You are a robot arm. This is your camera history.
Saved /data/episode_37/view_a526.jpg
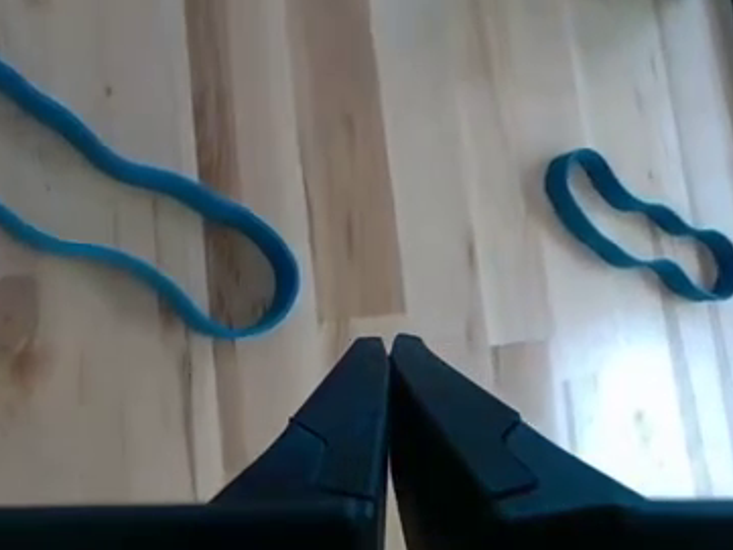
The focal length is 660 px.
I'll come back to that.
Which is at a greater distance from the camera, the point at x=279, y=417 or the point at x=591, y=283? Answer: the point at x=591, y=283
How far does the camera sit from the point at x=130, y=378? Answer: roughly 218 mm
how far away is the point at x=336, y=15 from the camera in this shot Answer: roughly 285 mm
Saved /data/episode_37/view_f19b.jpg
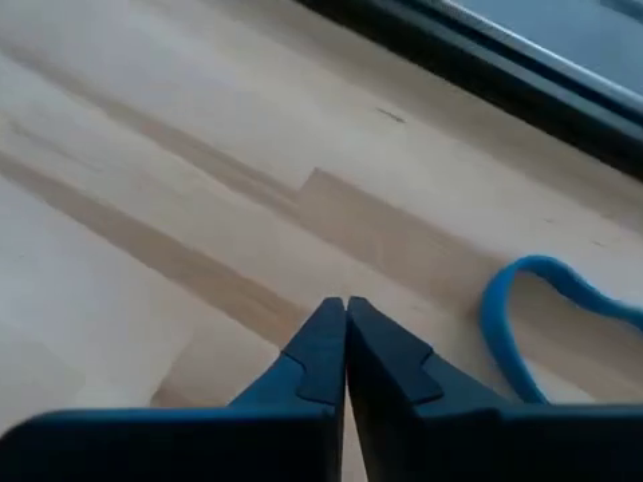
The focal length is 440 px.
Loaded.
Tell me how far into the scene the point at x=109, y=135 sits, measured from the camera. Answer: roughly 178 mm
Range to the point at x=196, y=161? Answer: roughly 180 mm
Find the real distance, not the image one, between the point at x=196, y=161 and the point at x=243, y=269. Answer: roughly 51 mm
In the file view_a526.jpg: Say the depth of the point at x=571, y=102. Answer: roughly 363 mm
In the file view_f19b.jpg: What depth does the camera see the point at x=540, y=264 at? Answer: roughly 183 mm
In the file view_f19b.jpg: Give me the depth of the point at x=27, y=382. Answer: roughly 149 mm
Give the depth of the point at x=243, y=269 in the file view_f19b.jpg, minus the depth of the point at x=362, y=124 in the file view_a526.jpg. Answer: -114 mm
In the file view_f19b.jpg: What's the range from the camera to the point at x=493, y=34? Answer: roughly 198 mm
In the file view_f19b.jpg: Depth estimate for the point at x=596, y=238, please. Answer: roughly 192 mm
